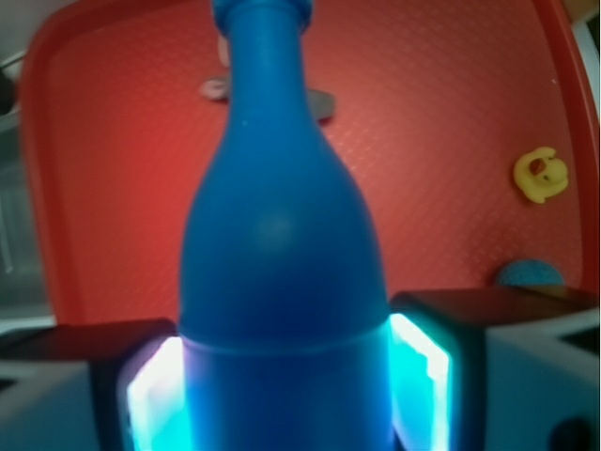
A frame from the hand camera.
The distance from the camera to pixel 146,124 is 22.5 cm.
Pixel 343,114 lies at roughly 20.6 cm from the camera.
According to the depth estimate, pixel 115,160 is 23.0 cm from the camera.
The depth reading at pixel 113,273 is 23.7 cm.
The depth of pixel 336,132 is 20.8 cm.
